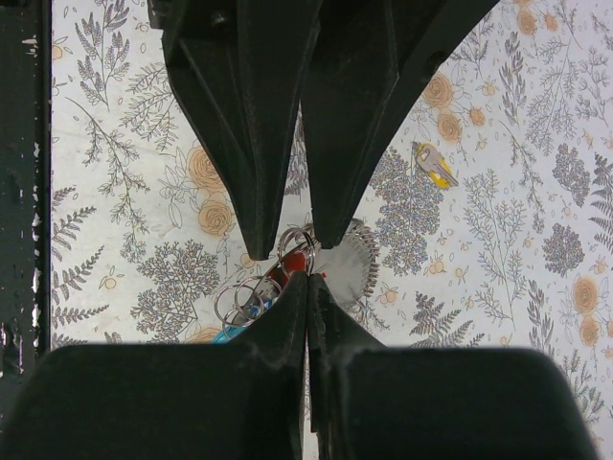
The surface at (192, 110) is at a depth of 138 mm.
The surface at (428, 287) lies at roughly 356 mm from the camera.
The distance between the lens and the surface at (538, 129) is 416 mm.
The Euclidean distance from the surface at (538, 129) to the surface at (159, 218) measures 407 mm.
